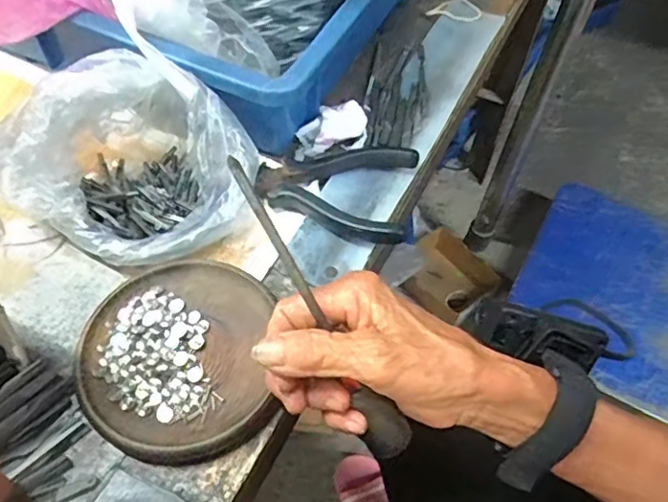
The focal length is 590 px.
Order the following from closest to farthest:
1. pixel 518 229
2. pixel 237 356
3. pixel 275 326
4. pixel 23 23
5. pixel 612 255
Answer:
pixel 275 326
pixel 237 356
pixel 23 23
pixel 612 255
pixel 518 229

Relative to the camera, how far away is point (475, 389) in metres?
0.267

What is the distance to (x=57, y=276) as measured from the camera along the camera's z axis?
1.194 ft

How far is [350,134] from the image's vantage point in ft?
1.396

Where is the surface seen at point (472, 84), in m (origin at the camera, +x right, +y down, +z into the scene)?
(0.115, -0.138, 0.485)

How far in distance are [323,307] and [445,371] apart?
0.065 meters

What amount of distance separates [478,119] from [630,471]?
99.7 centimetres

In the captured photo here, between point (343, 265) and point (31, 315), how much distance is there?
0.189 m

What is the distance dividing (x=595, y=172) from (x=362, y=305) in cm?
131.9

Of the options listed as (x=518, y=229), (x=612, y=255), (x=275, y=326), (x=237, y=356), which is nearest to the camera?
(x=275, y=326)

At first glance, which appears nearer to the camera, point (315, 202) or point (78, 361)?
point (78, 361)

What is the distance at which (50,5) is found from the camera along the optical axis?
37.7 cm

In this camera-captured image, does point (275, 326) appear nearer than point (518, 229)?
Yes

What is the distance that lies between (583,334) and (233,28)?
0.303 m

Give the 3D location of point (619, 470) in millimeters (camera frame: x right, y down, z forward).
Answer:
(144, 110, 294)

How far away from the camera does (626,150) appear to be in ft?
4.593

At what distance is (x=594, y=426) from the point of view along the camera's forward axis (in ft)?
0.948

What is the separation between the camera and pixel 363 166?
1.352ft

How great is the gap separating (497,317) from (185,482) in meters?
0.186

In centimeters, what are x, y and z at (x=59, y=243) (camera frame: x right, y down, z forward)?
(-17.7, -0.5, 37.9)

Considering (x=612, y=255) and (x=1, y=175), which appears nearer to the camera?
(x=1, y=175)

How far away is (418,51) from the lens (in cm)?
49.2

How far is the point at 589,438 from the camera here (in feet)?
0.953
